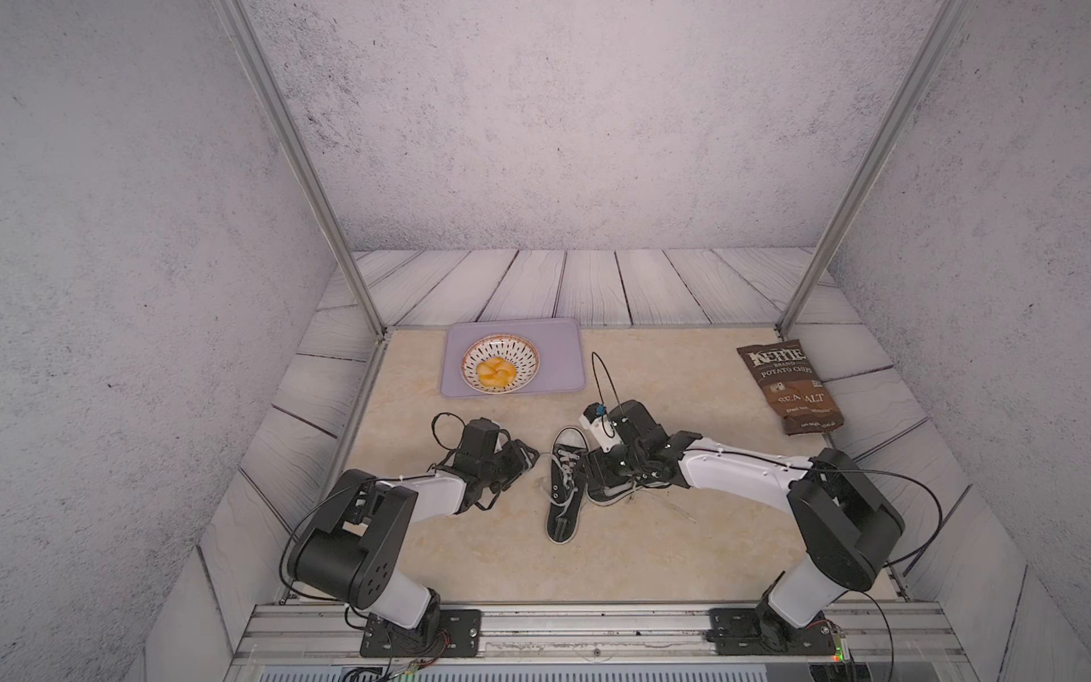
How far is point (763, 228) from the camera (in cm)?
103.1
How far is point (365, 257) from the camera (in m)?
1.096
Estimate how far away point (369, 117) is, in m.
0.844
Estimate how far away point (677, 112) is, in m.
0.843
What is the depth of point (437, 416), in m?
0.765
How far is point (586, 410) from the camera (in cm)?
82.1
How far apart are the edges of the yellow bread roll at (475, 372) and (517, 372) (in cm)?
10.5
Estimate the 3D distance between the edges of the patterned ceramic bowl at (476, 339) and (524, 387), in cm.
19.9
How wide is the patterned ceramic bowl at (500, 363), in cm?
18.7
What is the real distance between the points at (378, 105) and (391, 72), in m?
0.068
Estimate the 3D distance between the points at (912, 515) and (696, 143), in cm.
84.9
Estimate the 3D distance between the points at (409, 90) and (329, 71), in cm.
14.2
